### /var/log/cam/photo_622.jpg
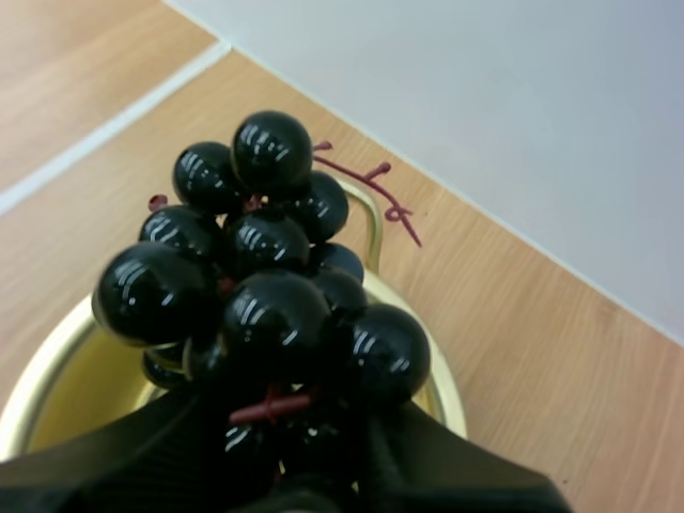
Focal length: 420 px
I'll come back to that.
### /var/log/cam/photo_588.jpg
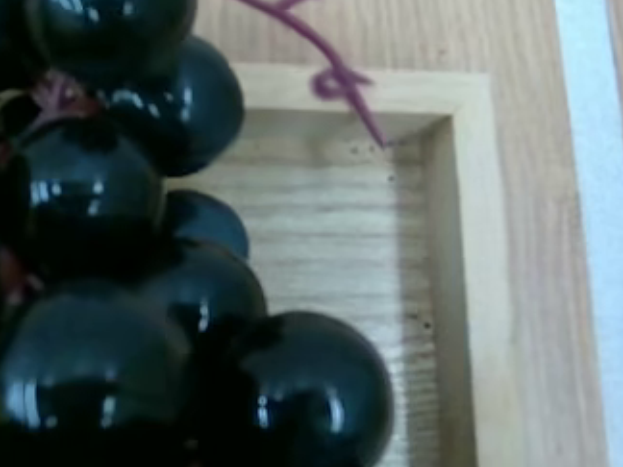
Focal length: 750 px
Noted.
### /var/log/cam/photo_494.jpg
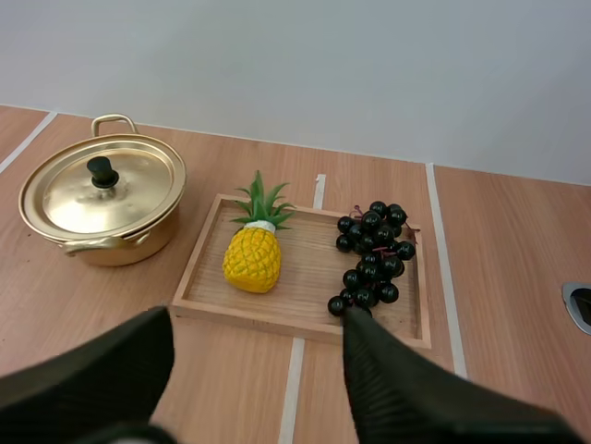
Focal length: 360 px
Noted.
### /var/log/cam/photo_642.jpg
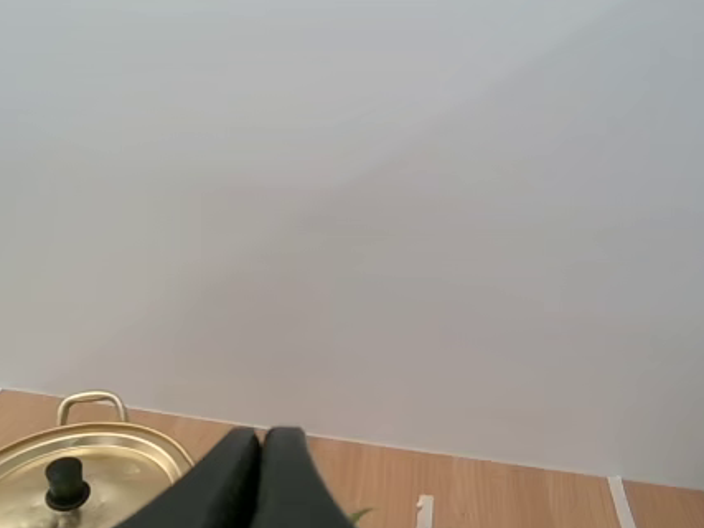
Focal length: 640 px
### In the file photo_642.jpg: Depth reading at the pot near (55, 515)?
~15.5 inches

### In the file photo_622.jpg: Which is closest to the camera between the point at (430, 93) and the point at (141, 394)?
the point at (141, 394)

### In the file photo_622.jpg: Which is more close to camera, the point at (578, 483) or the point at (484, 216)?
the point at (578, 483)

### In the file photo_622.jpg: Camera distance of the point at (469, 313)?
~9.9 inches

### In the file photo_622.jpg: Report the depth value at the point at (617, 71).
~9.5 inches

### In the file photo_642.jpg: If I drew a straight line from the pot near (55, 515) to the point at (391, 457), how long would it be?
~11.5 inches

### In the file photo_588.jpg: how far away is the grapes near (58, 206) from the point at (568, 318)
~4.3 inches

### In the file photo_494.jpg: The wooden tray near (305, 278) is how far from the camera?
~15.9 inches

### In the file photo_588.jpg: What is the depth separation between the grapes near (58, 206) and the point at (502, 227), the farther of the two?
~1.8 inches

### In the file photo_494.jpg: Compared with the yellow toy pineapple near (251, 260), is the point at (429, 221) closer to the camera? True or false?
false

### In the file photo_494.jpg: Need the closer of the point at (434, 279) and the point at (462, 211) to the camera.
the point at (434, 279)

